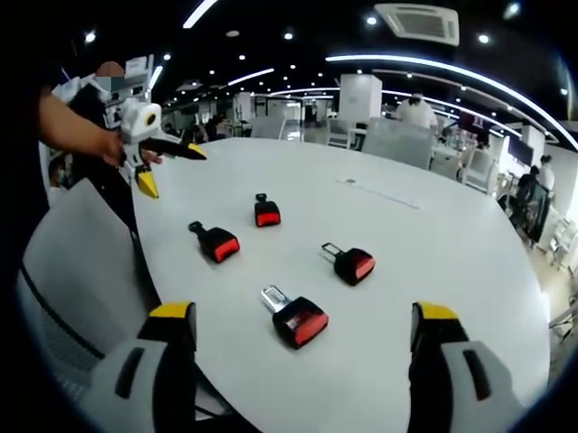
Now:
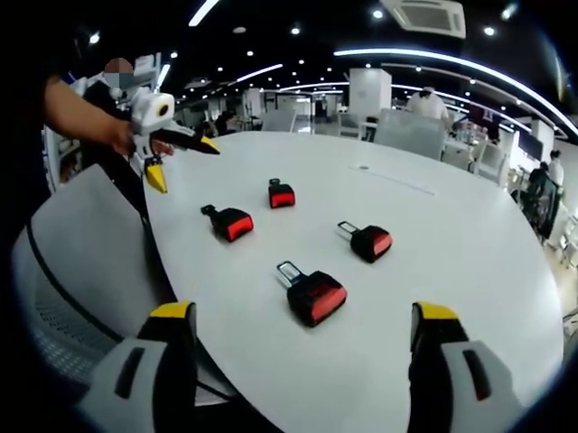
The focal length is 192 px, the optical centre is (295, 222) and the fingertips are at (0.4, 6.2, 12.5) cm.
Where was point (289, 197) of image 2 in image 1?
[275, 216]
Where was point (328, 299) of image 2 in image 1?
[310, 324]
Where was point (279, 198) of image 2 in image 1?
[265, 217]
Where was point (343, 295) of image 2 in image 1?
[325, 320]
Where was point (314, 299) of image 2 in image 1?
[297, 324]
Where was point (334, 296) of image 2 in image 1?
[316, 322]
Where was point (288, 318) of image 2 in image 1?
[274, 341]
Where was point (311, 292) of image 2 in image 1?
[294, 318]
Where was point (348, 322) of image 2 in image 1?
[330, 344]
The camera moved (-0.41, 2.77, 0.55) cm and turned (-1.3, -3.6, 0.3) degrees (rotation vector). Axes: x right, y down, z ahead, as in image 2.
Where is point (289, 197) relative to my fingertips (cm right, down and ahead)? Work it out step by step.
Same point in image 1: (275, 216)
Lens distortion: small
Without the rotation = (275, 216) rotated by (1.3, 3.6, -0.3) degrees = (287, 212)
Parallax in y = 212 - 197 = 15 px
Pixels from centre = 212 - 222 = -10 px
Depth = (focal length × move down - pixels from centre × move ahead) / parallax = (192 × 2.77 - (-10) × 0.55) / 15 = (531.84 - (-5.5)) / 15 = 537.34 / 15 = 35.8 cm
Right of the camera = (x - centre x) × depth / focal length = (289 - 295) × 35.8 / 192 = -1.1 cm
Down from the camera = (y - centre y) × depth / focal length = (197 - 222) × 35.8 / 192 = -4.7 cm
Offset = (right, down, depth) - fingertips = (-1.1, -4.7, 35.8) - (0.4, 6.2, 12.5) = (-1.5, -10.9, 23.3) cm
Would closing now pinch that exact spot? no
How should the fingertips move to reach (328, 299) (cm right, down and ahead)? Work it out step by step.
Same point in image 1: (310, 324)
Lens distortion: too large to triangulate
Depth ≈ 17.2 cm
Right of the camera ≈ 3.1 cm
Down from the camera ≈ 7.4 cm
Offset = (right, down, depth) - fingertips = (3.1, 7.4, 17.2) - (0.4, 6.2, 12.5) = (2.7, 1.2, 4.7) cm
Would closing now pinch that exact spot? no
